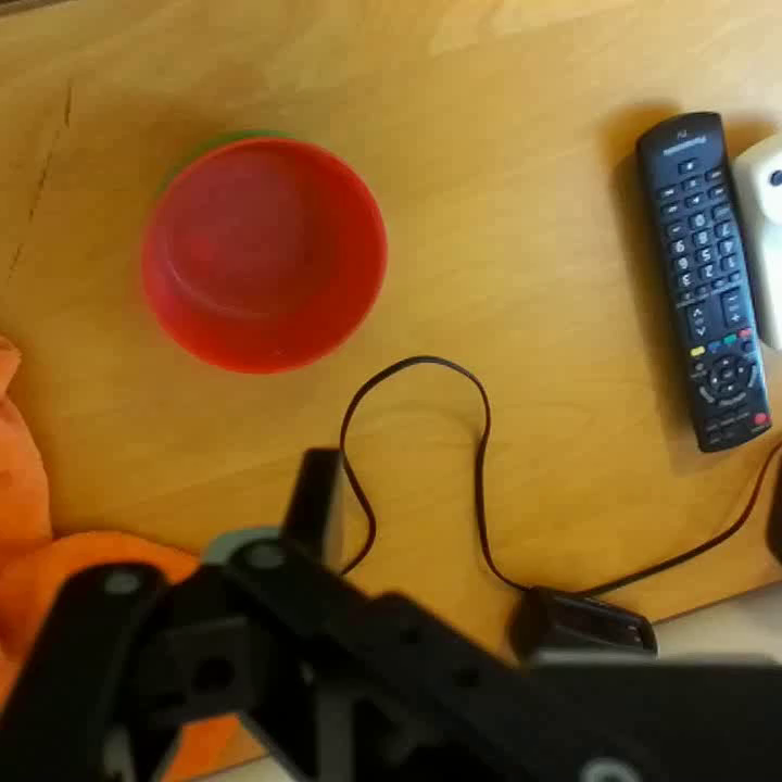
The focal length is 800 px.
gripper aperture needed for the black remote at pixel (682, 153)?
5.0 cm.
